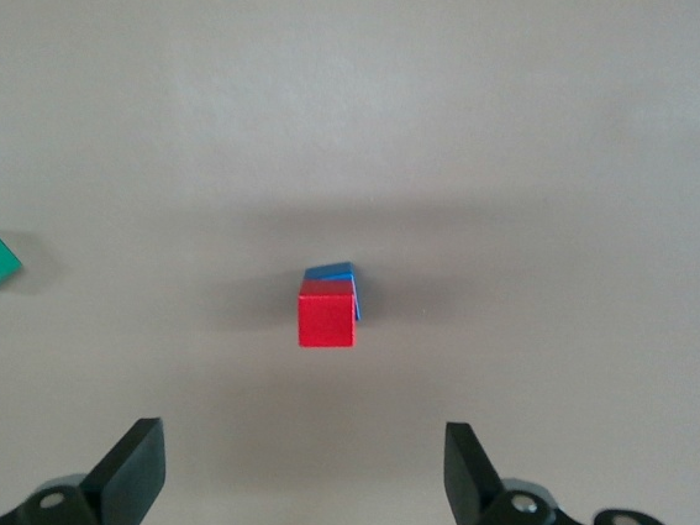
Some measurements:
Give me the depth of the spot at pixel 627,210. Use mm. Roughly is fine. Just the number.
Answer:
495
From where this photo was taken, how far away is the spot at pixel 456,209? Use mm. Roughly is fine. Just the number.
Answer:
490
What distance separates the spot at pixel 464,64 from the camera? Use mm. Roughly is fine. Just the number.
Answer:
457
In this picture, how far from the camera is the spot at pixel 300,61? Use mm. Roughly is fine. Just the number.
Answer:
452
How far back from the lens is the spot at pixel 103,94? Use mm. Roughly is fine. Just the number.
Answer:
453
Has the spot at pixel 668,62 got more than 1000 millimeters of space between it and the camera?
Answer:
No.
Depth estimate for the spot at pixel 430,36, please. Use mm. Roughly is fine. Just the number.
Answer:
450
